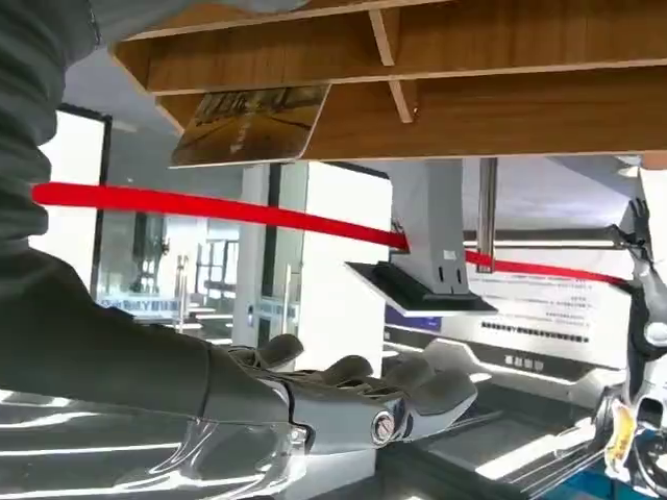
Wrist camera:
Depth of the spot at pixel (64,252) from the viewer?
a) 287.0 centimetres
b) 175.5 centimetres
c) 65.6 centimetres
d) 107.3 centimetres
a)
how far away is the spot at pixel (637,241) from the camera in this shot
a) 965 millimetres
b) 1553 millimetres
b)
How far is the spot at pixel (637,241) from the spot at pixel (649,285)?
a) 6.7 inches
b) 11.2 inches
a)
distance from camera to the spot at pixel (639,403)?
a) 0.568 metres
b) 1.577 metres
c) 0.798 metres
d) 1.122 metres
b)
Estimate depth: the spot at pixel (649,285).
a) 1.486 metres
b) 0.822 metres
a)
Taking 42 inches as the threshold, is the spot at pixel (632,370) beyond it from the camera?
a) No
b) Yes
b)
